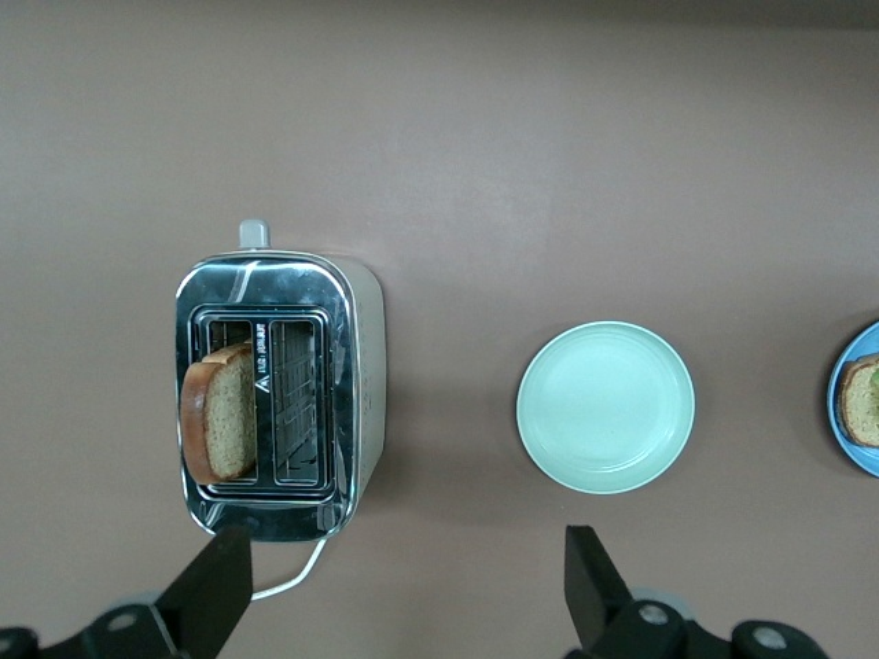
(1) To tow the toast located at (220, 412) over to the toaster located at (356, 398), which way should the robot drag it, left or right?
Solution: right
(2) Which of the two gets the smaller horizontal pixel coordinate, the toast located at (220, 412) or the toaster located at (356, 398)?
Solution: the toast
